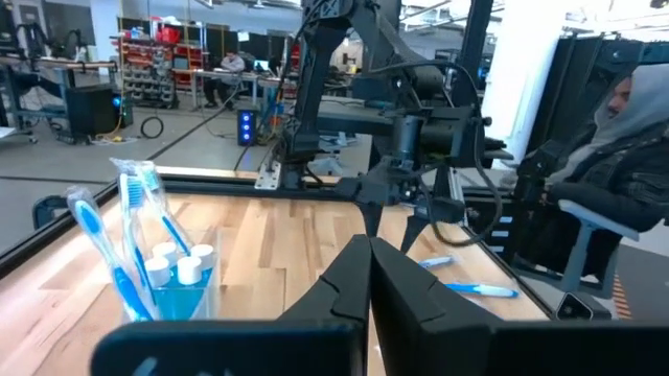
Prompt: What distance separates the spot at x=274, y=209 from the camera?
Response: 73.5 cm

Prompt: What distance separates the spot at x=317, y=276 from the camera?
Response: 52.6 cm

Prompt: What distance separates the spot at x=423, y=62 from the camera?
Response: 44.4 cm

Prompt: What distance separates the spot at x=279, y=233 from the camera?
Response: 63.9 cm

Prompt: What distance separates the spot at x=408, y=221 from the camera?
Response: 49.3 cm

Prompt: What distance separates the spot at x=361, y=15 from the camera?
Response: 50.6 cm

